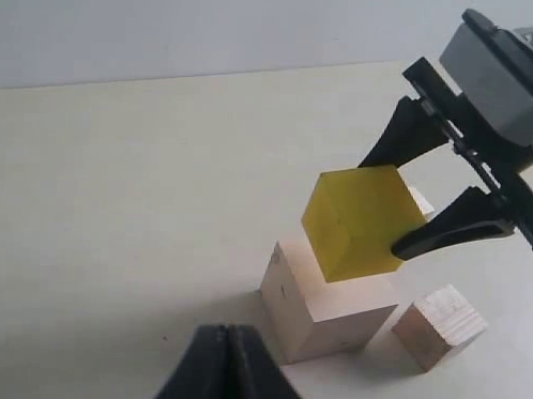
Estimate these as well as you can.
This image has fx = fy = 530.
Cutting a strip off one side of this photo to lose the grainy wooden cube at x=321, y=318 but keep the smallest pale cube at x=440, y=323, which side should I cut, left or right?
=> left
To move the view from the smallest pale cube at x=440, y=323 over to the grainy wooden cube at x=321, y=318, should the camera pan left or right?
=> left
